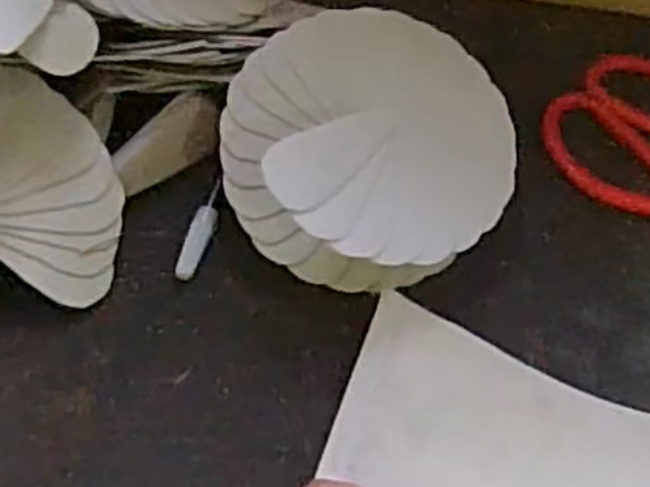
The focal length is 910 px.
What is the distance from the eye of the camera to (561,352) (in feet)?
1.364

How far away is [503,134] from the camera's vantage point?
0.423m

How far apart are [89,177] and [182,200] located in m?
0.044

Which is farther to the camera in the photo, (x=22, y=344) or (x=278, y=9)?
(x=278, y=9)

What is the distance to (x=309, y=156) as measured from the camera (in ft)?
1.262

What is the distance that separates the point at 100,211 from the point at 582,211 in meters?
0.232

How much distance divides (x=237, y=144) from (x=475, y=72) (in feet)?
0.396

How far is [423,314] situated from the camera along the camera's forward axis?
1.325 ft

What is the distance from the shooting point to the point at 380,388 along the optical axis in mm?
395

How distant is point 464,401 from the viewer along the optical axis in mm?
390

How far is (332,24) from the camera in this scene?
43.2cm

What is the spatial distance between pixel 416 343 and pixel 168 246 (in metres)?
0.124

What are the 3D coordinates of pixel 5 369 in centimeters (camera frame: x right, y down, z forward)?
(-13.5, 5.2, 40.0)

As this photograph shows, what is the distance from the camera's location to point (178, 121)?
438 mm

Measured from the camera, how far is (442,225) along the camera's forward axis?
0.397 m

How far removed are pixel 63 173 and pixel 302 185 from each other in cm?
11.5

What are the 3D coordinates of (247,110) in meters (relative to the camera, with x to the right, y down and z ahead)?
(-0.036, -0.062, 0.418)

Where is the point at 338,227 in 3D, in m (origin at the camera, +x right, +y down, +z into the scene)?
(0.006, -0.008, 0.380)

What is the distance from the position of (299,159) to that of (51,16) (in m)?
0.120
